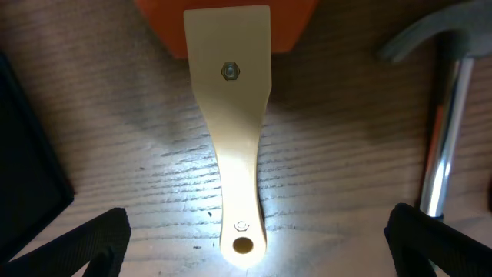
<question>How much reach is still needed along the approach axis to get level with the small hammer at (x=463, y=19), in inches?</question>
<answer>About 1.6 inches</answer>
<question>Shift the hand to face the small hammer at (x=463, y=19): how much over and up or down, in inches?</question>
<answer>Right 3.5 inches; up 2.9 inches</answer>
